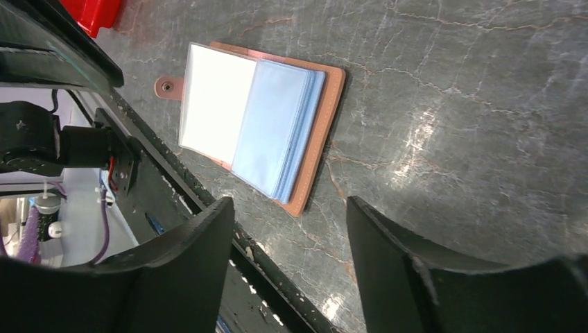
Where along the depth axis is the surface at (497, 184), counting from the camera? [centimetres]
13.7

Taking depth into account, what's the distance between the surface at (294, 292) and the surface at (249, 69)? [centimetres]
18.2

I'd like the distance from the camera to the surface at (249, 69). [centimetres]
24.5

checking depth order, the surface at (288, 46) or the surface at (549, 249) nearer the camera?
surface at (549, 249)

